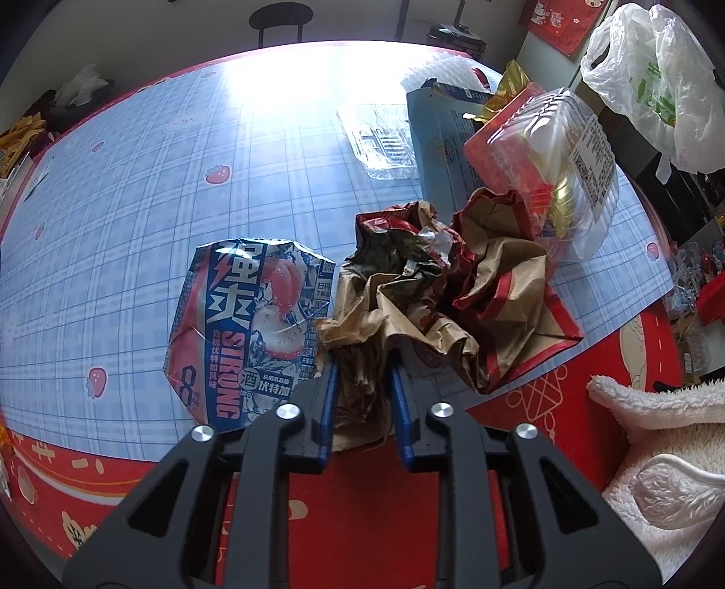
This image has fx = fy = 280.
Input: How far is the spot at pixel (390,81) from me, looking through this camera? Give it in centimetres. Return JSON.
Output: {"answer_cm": 31.8}
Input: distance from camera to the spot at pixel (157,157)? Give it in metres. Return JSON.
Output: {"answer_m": 0.224}
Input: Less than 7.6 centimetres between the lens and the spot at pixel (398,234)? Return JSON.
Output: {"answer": false}
